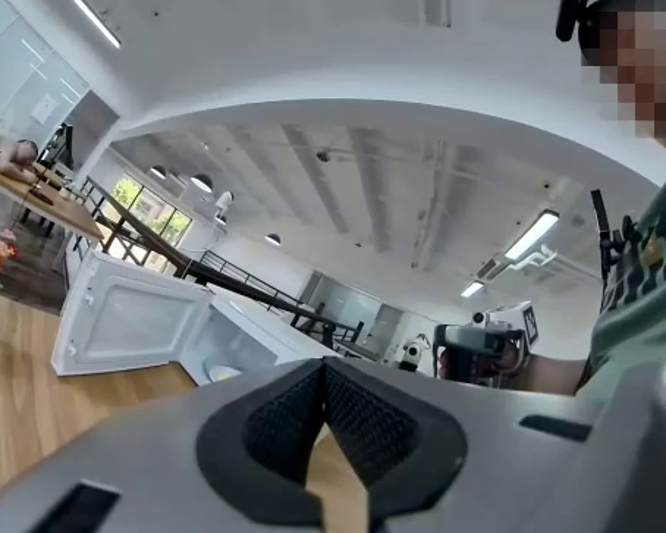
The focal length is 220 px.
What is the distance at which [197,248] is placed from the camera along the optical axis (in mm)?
6541

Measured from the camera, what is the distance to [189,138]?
4.501 meters

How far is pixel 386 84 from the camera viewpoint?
3.310 ft

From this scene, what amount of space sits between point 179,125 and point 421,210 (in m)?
4.002

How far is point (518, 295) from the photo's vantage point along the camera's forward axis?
4375 millimetres

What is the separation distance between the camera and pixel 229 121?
160.2 cm

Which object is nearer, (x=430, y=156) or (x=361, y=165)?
(x=430, y=156)

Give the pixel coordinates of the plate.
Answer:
(223, 373)

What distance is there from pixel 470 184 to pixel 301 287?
17.275 feet

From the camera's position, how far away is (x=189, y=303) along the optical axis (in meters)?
0.523

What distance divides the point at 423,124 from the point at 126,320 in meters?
1.388

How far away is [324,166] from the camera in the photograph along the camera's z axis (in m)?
4.272

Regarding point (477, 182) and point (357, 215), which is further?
point (357, 215)

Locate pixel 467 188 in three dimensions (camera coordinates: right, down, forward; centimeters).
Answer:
(198.3, -110.8, 289.6)

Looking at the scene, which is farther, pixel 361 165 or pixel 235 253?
pixel 235 253

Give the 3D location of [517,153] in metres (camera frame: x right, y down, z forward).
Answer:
(0.922, -0.537, 0.850)

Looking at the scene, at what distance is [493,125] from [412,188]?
2996mm

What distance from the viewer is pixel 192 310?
0.540 m
